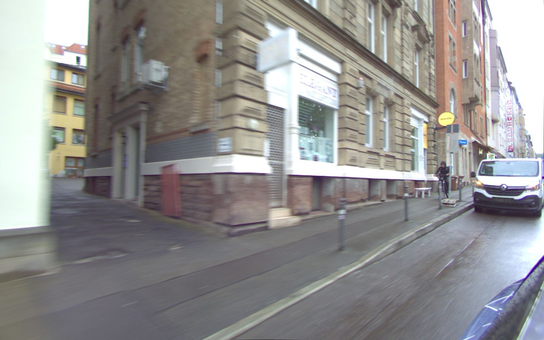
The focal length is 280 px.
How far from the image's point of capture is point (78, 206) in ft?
28.1

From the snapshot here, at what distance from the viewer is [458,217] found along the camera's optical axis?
8.67 meters

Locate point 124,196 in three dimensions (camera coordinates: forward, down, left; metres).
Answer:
(9.93, 1.02, 5.08)

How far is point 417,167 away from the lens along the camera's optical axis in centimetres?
1513

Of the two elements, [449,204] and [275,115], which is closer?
[275,115]

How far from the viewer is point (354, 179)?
9.02 meters

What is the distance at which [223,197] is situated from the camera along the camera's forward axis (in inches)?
225

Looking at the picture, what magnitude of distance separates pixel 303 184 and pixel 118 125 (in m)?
7.64

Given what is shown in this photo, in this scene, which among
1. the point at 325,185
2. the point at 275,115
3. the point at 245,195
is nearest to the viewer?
the point at 245,195

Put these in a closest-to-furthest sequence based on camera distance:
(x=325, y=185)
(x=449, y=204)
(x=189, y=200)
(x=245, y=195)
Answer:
(x=245, y=195)
(x=189, y=200)
(x=325, y=185)
(x=449, y=204)

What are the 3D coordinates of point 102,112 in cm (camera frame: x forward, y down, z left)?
(1243, -231, 735)

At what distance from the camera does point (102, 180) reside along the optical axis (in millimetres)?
11980

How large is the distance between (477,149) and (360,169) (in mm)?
23593

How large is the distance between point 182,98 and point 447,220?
798 centimetres

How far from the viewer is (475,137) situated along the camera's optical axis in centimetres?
2590

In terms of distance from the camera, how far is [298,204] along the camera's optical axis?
707 centimetres

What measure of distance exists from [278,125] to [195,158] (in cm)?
229

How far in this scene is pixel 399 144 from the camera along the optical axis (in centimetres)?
1235

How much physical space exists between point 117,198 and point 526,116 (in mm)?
105124

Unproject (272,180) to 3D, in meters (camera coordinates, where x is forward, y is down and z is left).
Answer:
(7.62, 0.36, -0.10)

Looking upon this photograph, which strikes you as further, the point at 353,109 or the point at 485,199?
the point at 485,199

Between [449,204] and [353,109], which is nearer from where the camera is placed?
[353,109]

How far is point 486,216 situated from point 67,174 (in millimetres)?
33921
